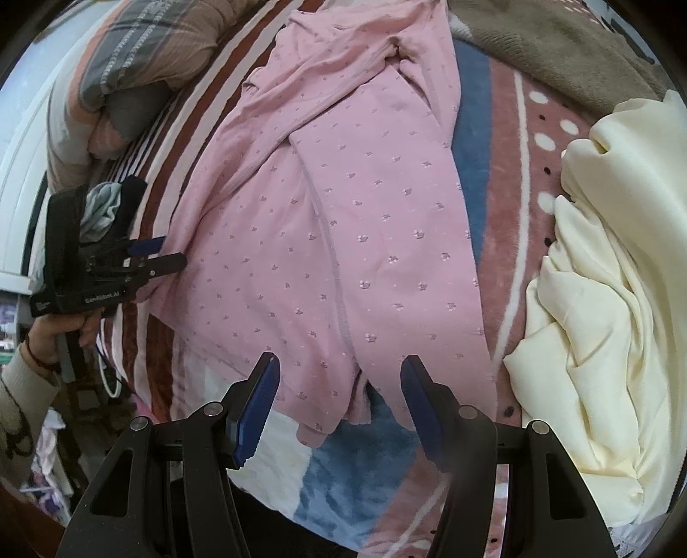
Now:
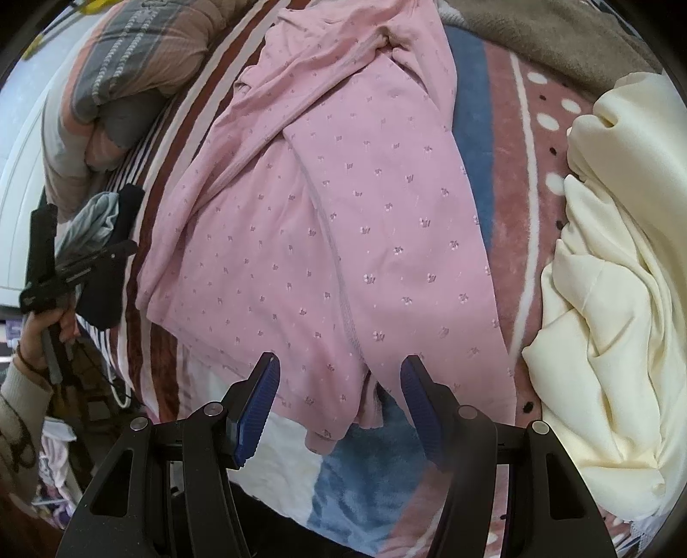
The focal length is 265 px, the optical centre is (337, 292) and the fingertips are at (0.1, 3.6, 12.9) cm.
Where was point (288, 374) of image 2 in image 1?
[283, 370]
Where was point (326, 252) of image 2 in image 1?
[325, 256]
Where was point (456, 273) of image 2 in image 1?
[446, 283]
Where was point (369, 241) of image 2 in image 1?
[366, 249]
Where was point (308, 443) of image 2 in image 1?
[300, 436]
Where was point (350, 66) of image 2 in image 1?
[360, 76]
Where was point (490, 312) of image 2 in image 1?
[476, 321]
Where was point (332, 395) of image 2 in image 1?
[325, 391]
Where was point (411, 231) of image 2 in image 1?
[405, 242]
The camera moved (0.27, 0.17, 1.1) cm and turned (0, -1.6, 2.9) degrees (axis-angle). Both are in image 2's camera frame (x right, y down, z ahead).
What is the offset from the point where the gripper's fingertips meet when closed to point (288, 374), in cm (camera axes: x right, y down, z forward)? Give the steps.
Same point in image 1: (283, 370)
Lens distortion: small
Without the rotation = (283, 370) rotated by (0, 1.6, -2.9) degrees = (295, 372)
Disparity in x = 295 − 288 = 7 px, too small to triangulate
Depth by eye ≈ 18.2 cm
Right of the camera ≈ -3.5 cm
Down from the camera ≈ 5.9 cm
Offset = (right, down, depth) − fingertips = (-3.5, 5.9, 18.2) − (0.1, 3.6, 12.9) = (-3.6, 2.3, 5.3) cm
Would the fingertips close on that exact spot? no
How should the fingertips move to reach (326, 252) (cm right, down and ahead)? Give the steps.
Same point in image 1: (325, 256)
Lens distortion: small
Without the rotation = (325, 256) rotated by (0, 1.6, -2.9) degrees = (331, 257)
Disparity in x = 331 − 326 = 5 px, too small to triangulate
Depth by eye ≈ 18.1 cm
Right of the camera = (x − centre x) × depth ÷ focal length = (326 − 337) × 18.1 ÷ 265 = -0.8 cm
Down from the camera = (y − centre y) × depth ÷ focal length = (252 − 292) × 18.1 ÷ 265 = -2.7 cm
Offset = (right, down, depth) − fingertips = (-0.8, -2.7, 18.1) − (0.1, 3.6, 12.9) = (-0.9, -6.3, 5.2) cm
Would the fingertips close on that exact spot? no
